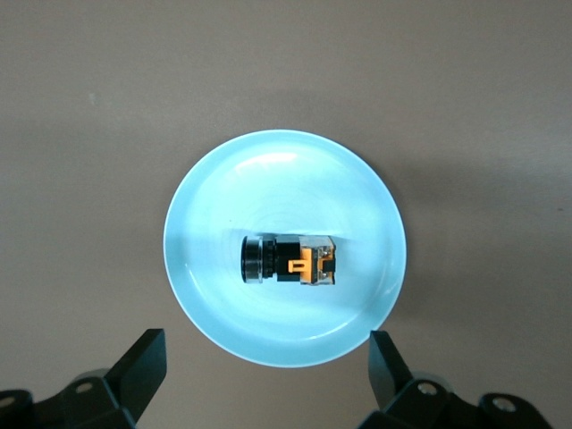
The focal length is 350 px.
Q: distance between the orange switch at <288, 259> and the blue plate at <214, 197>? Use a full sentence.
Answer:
The straight-line distance between the orange switch at <288, 259> and the blue plate at <214, 197> is 3.1 in.
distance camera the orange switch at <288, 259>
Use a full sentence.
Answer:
The image puts the orange switch at <288, 259> at a depth of 9.5 in.
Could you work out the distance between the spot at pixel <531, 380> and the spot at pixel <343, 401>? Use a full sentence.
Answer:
The estimated distance from the spot at pixel <343, 401> to the spot at pixel <531, 380> is 5.9 in.
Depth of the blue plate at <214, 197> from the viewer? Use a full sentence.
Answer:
The blue plate at <214, 197> appears at a camera distance of 10.8 in.
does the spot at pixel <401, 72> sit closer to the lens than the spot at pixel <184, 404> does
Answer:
Yes.
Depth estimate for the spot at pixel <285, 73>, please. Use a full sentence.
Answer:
In this image, the depth of the spot at pixel <285, 73> is roughly 10.1 in.
